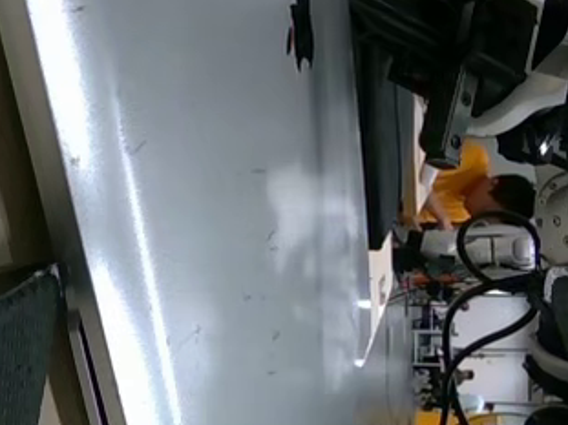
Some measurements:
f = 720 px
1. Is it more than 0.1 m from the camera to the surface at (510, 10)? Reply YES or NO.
YES
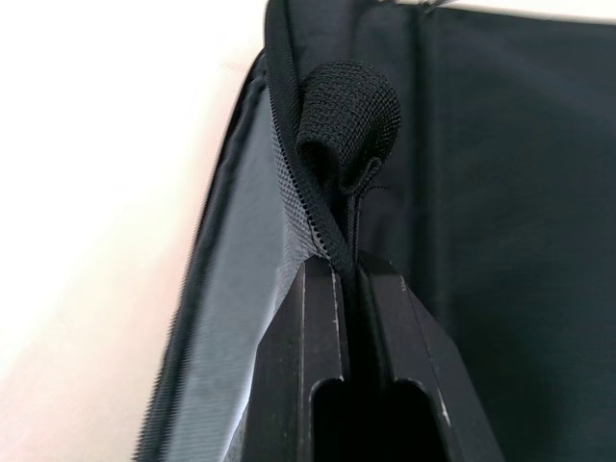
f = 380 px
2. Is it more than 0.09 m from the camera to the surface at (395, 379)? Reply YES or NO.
NO
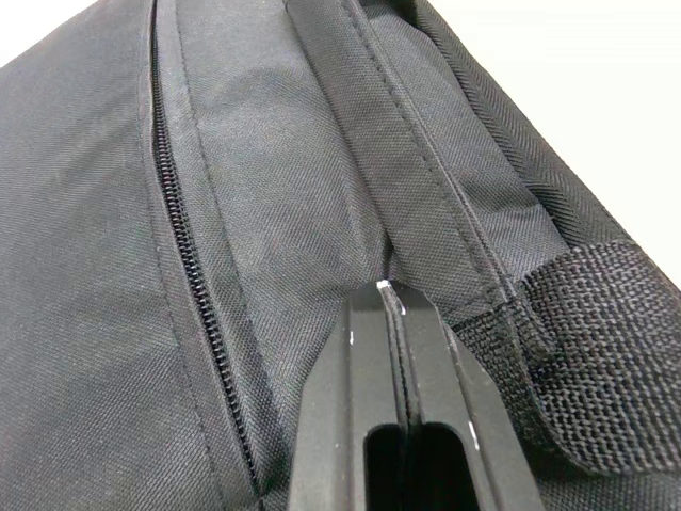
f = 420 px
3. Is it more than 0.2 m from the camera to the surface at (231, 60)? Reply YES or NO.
NO
